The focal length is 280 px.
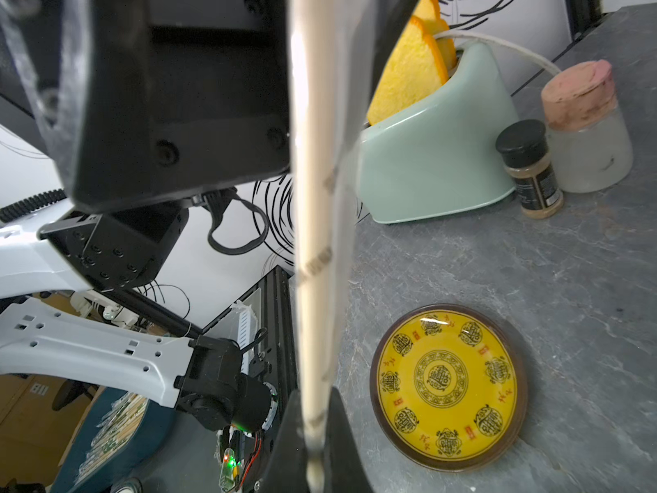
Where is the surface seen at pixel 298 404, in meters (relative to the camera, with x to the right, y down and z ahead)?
(-0.009, 0.044, 0.082)

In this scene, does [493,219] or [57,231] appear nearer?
[57,231]

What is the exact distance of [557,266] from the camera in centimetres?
29.4

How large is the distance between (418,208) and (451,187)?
5.8 centimetres

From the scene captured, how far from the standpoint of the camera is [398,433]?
0.281m

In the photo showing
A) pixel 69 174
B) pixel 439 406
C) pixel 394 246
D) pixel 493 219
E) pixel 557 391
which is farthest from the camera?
pixel 394 246

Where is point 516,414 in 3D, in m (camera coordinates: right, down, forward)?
(0.152, 0.127, 0.233)

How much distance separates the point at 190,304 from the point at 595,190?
2.490 feet

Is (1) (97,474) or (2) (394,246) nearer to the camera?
(2) (394,246)

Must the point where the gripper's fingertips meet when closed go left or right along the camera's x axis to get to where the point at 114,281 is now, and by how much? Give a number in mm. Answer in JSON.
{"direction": "left", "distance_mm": 151}

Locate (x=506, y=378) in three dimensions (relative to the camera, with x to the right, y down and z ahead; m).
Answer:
(0.159, 0.110, 0.257)

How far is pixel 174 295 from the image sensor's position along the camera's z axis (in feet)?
2.166

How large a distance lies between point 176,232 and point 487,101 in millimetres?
333

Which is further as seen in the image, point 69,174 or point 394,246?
point 394,246

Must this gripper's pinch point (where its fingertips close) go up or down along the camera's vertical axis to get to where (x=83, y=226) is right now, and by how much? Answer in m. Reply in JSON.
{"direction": "up", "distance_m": 0.062}

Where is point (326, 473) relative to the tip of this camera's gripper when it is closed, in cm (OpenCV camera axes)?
(0.4, -0.2, -3.2)

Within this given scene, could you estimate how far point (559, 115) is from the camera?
0.908 ft

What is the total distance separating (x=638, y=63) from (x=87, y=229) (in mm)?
623

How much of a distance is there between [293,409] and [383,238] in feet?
1.386

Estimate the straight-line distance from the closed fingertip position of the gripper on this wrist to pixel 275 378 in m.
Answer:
0.377

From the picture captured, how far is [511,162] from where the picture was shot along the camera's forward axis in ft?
0.957

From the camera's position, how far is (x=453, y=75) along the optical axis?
299 millimetres

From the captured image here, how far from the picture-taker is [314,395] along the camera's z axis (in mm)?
68

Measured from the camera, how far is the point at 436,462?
249 millimetres

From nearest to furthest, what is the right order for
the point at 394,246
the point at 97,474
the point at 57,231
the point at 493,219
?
the point at 57,231, the point at 493,219, the point at 394,246, the point at 97,474

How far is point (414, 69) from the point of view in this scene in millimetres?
316

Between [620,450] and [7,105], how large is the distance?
0.428m
